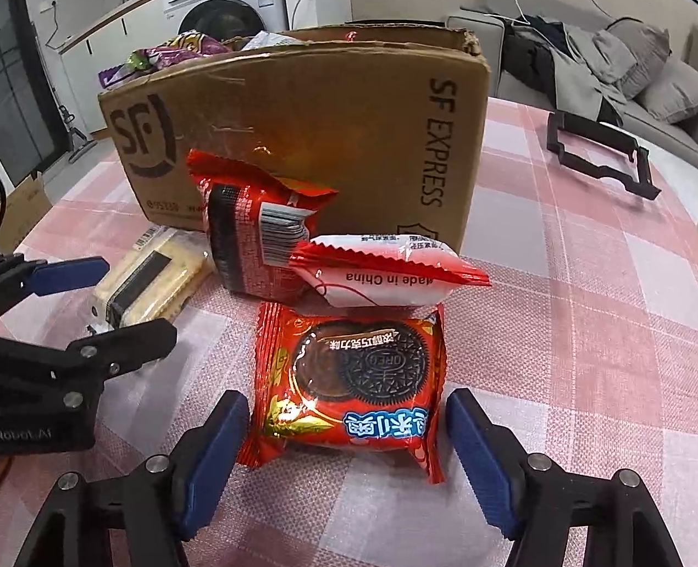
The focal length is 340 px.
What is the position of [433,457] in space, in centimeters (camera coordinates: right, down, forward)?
(3.0, 6.1, 10.5)

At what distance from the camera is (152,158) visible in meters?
0.16

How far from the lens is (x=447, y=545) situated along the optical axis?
0.09m

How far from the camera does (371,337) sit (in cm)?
12.0

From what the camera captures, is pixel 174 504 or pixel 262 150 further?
pixel 262 150

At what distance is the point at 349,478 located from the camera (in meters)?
0.11

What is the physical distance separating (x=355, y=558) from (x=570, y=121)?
0.46 metres

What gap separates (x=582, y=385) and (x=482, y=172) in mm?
184

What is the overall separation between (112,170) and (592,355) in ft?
1.61

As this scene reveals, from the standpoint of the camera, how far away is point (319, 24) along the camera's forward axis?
1262mm

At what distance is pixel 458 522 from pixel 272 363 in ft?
0.31

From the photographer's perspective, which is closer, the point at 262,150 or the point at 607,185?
the point at 262,150

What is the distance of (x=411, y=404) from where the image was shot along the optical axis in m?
0.11

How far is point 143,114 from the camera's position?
5.48 inches

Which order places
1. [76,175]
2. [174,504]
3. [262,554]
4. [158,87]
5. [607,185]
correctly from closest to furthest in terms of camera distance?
[174,504]
[262,554]
[158,87]
[607,185]
[76,175]

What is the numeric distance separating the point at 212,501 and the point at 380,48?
149 mm

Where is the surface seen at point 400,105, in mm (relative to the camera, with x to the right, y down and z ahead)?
(18, -64, 108)

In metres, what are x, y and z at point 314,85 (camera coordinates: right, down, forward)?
(-0.013, -0.075, 0.111)

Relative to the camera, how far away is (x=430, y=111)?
4.18 inches

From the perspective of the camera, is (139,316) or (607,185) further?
(607,185)

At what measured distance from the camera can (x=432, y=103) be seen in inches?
4.07

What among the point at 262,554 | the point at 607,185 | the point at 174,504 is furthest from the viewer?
the point at 607,185

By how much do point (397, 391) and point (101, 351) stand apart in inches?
4.33
